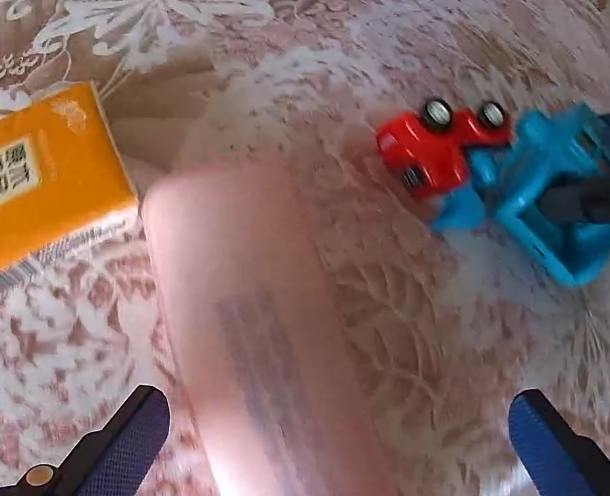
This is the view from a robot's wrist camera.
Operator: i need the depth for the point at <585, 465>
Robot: 6.2cm
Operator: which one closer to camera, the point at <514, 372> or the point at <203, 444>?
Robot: The point at <203, 444>
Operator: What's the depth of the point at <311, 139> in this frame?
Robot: 16.1cm
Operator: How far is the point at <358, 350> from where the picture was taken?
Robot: 13.4cm
